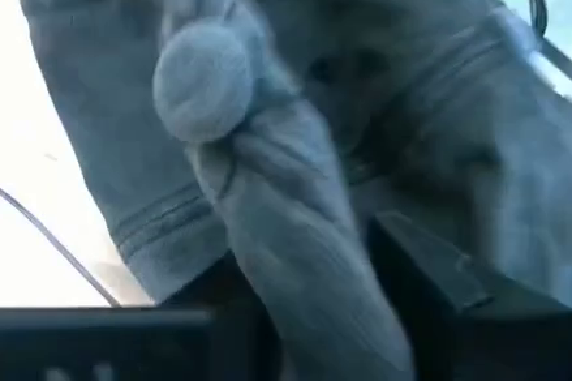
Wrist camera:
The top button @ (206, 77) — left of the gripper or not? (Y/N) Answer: Y
